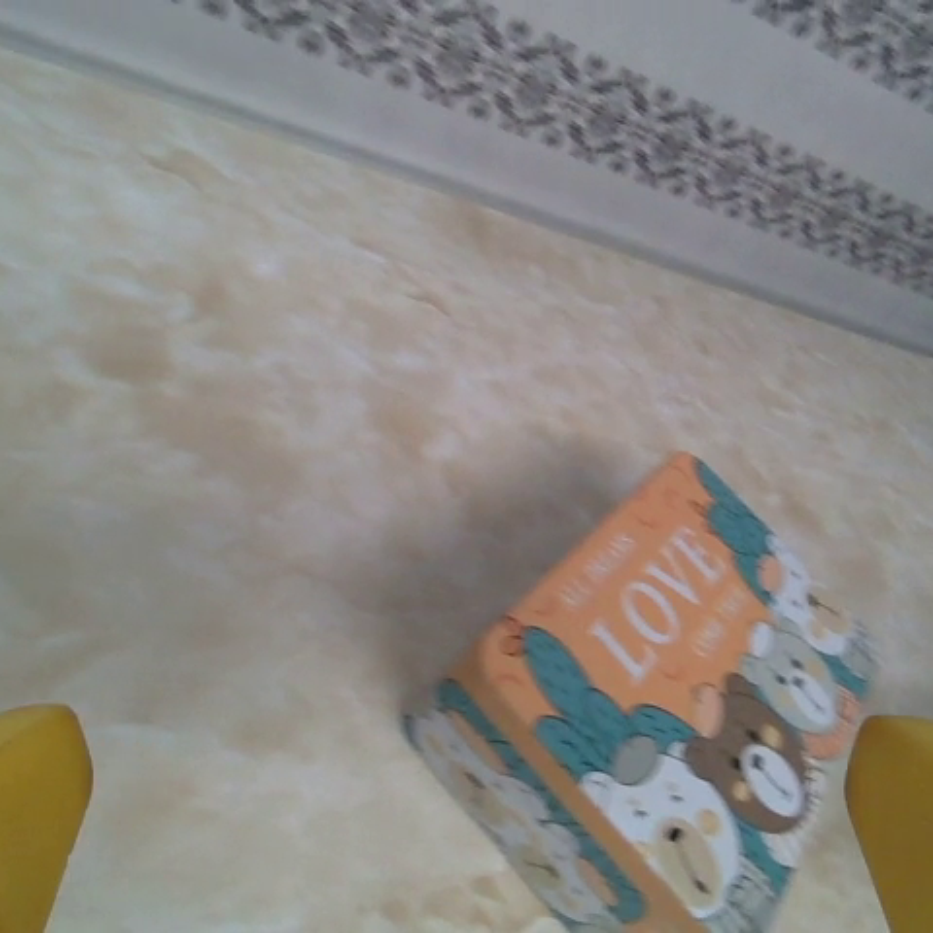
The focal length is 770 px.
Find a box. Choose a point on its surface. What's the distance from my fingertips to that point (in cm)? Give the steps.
Where the fingertips would meet: pixel (468, 751), depth ≈ 9.4 cm
Box: pixel (644, 729), depth ≈ 26.1 cm
Ahead = object depth − fingertip depth = 26.1 − 9.4 = 16.7 cm
Right of the fingertips ≈ 6.2 cm
Down from the fingertips ≈ 5.4 cm
Total distance = √(ahead² + right² + down²) = √(16.7² + 6.2² + 5.4²) = 18.6 cm
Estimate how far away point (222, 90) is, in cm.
48.8
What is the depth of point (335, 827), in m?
0.270
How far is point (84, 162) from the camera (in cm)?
39.3
